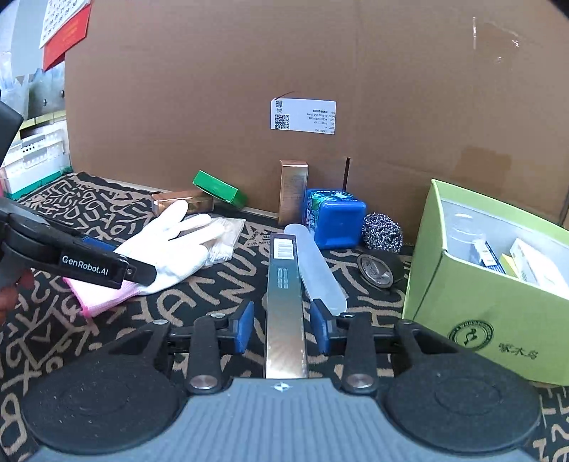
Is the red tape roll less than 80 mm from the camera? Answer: red tape roll not visible
Is there a green open box in view? Answer: yes
quick check: the spot at pixel (184,68) or the translucent case closer to cam? Answer: translucent case
